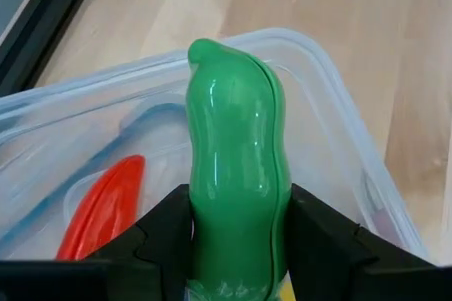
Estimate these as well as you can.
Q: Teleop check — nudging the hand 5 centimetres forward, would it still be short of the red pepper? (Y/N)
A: N
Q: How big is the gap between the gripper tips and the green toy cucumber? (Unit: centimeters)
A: Distance is 2.9 centimetres.
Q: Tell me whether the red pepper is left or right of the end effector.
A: That's left.
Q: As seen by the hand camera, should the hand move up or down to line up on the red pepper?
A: It has to go down to point at the red pepper.
